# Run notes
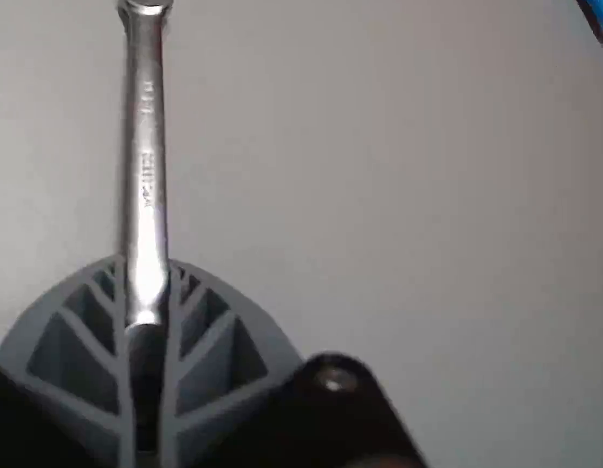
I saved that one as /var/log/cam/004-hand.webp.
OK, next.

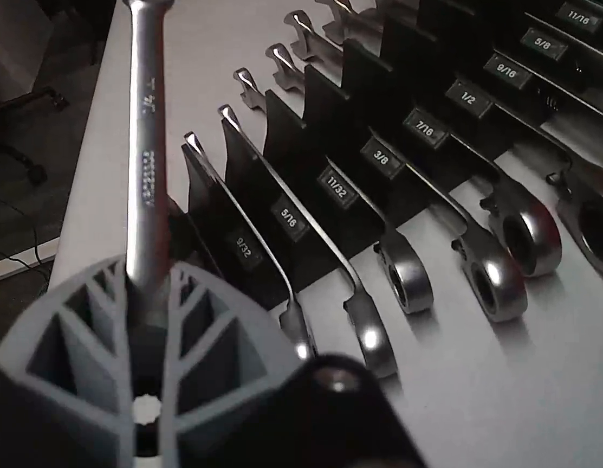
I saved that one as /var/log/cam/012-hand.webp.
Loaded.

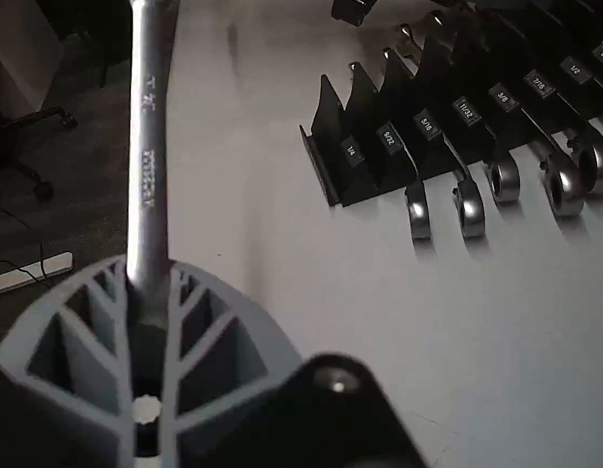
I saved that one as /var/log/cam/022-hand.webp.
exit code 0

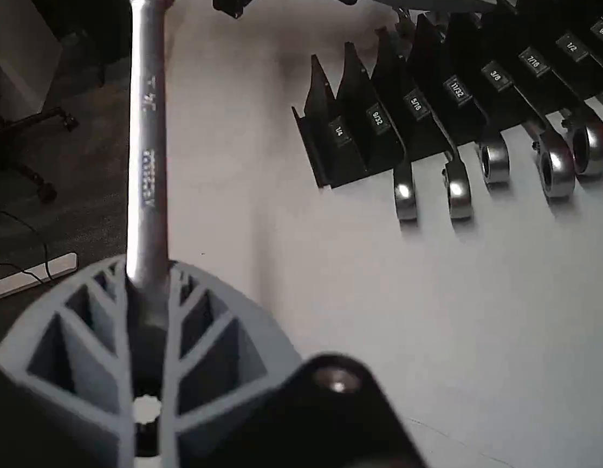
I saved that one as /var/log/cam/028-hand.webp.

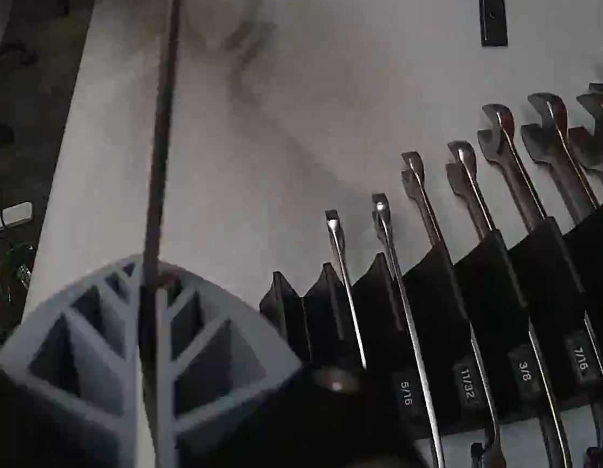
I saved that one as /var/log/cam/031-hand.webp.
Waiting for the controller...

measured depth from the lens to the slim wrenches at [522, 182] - 22.2 cm
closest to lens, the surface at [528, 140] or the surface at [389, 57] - The surface at [528, 140]
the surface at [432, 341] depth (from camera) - 18.7 cm
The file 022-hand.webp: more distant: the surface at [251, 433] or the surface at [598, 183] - The surface at [598, 183]
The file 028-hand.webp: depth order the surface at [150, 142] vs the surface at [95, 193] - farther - The surface at [95, 193]
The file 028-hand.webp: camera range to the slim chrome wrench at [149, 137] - 12.7 cm
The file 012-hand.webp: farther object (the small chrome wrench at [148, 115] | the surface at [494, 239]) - The surface at [494, 239]
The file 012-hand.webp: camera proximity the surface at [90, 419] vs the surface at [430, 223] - The surface at [90, 419]
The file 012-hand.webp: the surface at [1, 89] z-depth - 199.5 cm
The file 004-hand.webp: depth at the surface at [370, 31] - 18.9 cm
